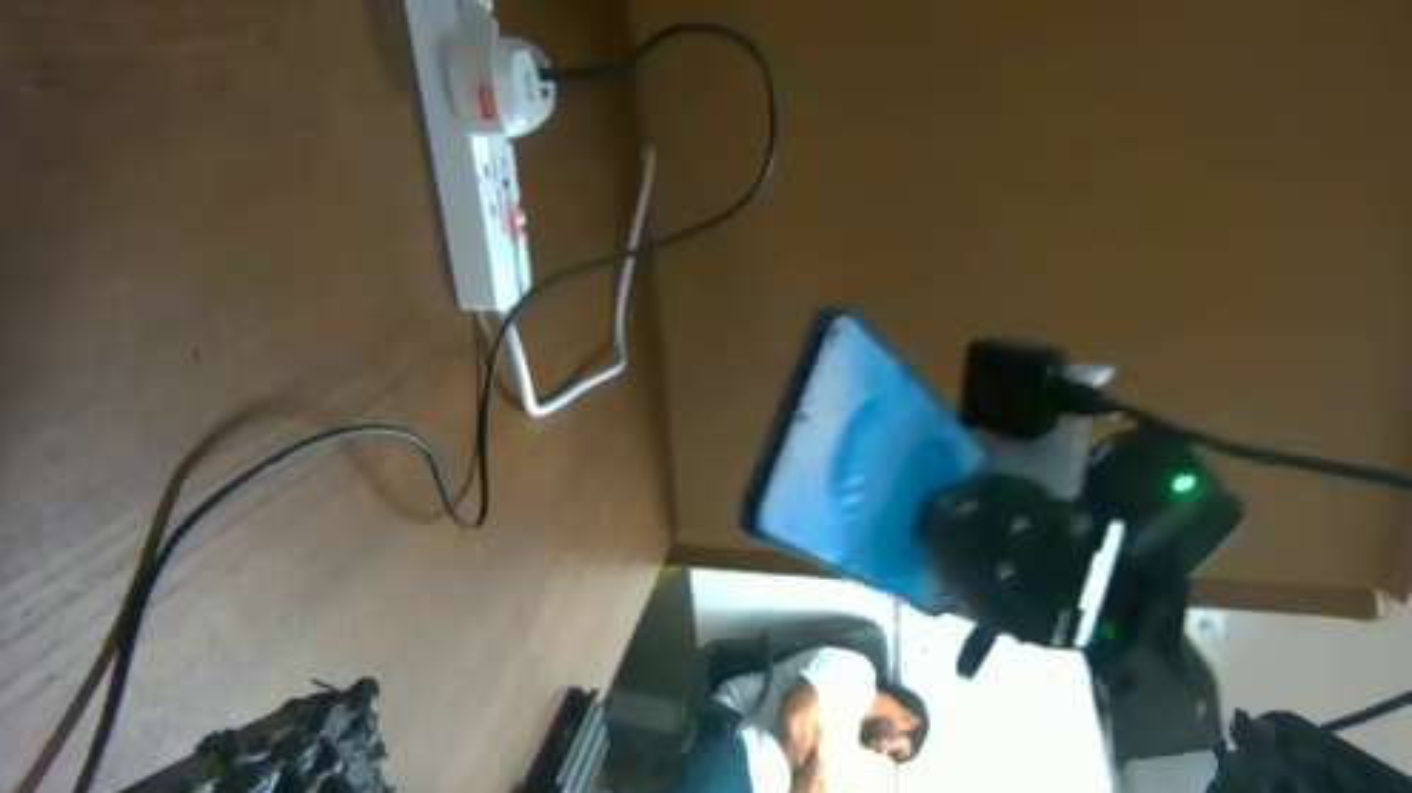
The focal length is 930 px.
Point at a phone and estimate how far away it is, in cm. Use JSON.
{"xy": [871, 446], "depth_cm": 31.3}
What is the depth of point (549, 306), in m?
0.68
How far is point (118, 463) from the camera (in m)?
0.31
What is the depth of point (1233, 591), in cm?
99.7
